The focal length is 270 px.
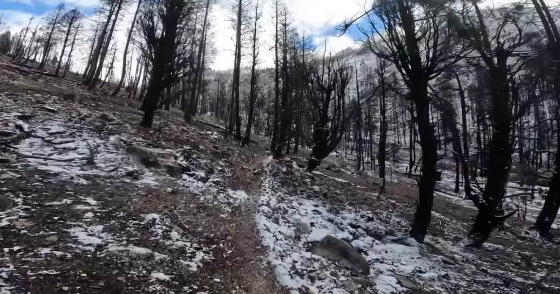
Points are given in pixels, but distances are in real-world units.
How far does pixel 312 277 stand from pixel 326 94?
10.1m

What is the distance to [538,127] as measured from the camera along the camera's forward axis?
35.3ft

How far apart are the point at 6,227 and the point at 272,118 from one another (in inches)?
1205

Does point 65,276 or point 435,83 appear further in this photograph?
point 435,83

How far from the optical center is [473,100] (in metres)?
9.39

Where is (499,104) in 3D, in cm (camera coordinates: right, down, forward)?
(679, -131, 823)

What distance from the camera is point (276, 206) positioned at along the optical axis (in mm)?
8148

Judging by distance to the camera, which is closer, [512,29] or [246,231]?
[246,231]

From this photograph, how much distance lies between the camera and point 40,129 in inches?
313

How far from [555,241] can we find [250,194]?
977cm

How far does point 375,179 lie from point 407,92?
538 inches

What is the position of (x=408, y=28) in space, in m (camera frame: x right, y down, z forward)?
(3.31, -3.07, 6.88)

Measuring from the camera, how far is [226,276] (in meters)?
4.58

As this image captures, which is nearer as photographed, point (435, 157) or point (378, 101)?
point (435, 157)

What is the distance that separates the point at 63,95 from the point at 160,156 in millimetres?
7376

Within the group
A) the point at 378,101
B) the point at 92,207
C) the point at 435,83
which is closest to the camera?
the point at 92,207

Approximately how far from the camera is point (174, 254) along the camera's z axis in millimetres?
4641

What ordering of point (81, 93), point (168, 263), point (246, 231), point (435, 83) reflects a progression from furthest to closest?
point (81, 93) → point (435, 83) → point (246, 231) → point (168, 263)

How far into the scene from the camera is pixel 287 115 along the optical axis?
15.6 m

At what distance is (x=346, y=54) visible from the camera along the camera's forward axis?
45.9 feet

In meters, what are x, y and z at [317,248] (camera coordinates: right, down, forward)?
(0.83, 2.24, 5.86)

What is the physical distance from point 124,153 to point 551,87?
13131 mm

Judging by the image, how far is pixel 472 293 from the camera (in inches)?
193
